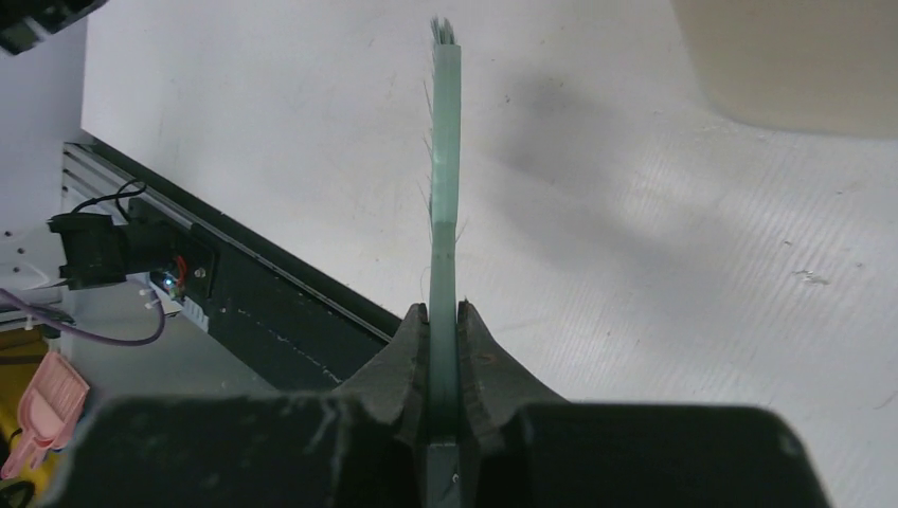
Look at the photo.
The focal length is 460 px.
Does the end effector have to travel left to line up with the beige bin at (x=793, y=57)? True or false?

False.

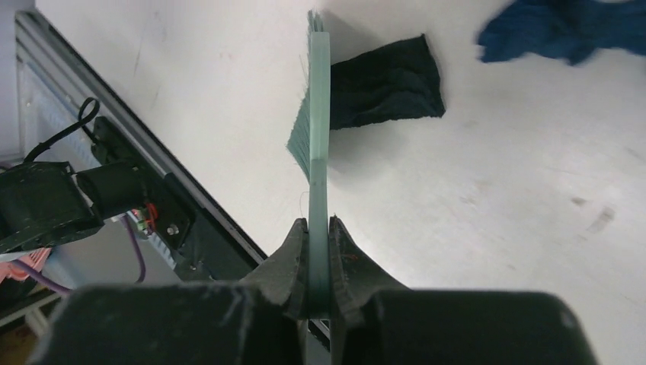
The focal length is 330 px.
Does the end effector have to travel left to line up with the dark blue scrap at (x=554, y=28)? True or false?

False.

